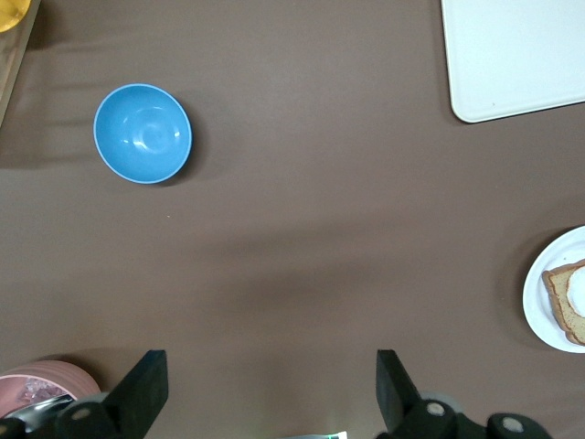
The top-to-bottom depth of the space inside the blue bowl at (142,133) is 41 mm.
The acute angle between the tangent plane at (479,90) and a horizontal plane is 1°.
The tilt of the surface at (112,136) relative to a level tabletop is 52°.
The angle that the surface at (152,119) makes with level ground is 13°.
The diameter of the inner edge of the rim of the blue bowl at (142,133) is 117 mm.
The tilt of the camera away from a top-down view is 11°.
